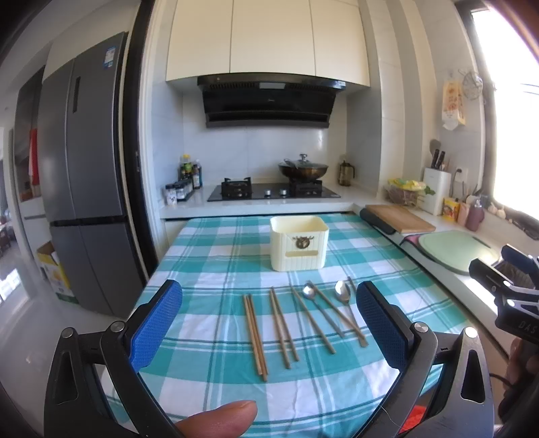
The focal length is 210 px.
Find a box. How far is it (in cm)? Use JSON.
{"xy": [298, 239], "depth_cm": 55.7}
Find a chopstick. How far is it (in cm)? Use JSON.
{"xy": [319, 330], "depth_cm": 37.9}
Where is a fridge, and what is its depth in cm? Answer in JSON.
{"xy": [94, 242], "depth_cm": 92.5}
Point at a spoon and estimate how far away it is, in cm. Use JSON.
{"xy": [309, 292], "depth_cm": 48.3}
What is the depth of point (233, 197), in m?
1.158
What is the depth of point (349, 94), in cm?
129.4
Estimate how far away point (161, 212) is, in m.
0.974
